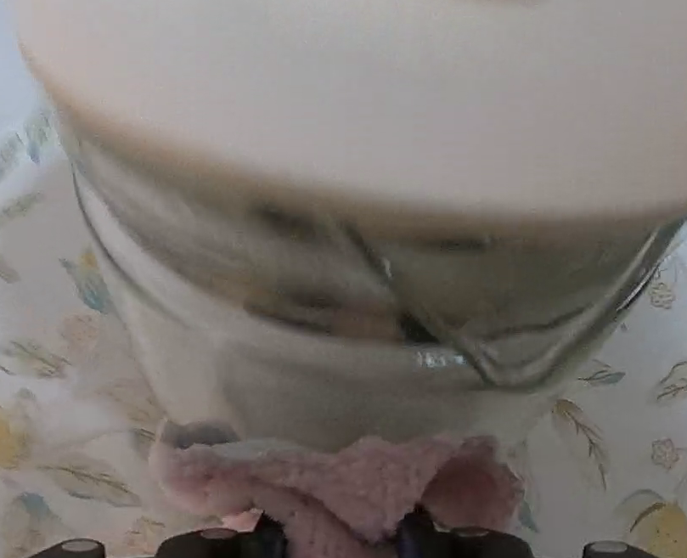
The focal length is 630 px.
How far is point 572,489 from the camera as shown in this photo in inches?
8.77

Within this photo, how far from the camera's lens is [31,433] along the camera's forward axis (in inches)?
8.55

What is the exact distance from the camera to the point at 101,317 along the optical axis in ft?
0.825

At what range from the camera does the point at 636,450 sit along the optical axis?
0.235 meters

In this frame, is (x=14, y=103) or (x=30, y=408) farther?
(x=14, y=103)

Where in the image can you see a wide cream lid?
(345, 88)

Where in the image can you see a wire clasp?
(515,351)

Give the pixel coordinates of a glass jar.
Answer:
[278, 344]

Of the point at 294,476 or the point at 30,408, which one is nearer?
the point at 294,476

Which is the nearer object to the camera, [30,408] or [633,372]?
[30,408]

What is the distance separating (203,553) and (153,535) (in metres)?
0.129

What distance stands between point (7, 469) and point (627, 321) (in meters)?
0.274

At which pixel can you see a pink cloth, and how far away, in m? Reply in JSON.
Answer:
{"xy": [345, 504], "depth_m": 0.109}

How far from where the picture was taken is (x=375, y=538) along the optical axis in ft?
0.362

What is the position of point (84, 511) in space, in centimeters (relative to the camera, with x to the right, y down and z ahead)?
(-9.3, 8.1, 20.1)

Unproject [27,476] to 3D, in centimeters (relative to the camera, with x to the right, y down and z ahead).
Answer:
(-11.8, 7.0, 20.6)

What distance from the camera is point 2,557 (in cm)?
18.7

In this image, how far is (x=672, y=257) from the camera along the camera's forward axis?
0.991 ft

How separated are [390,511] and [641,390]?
0.189 m

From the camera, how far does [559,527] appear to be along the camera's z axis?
213 mm

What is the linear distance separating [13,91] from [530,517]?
1.146ft
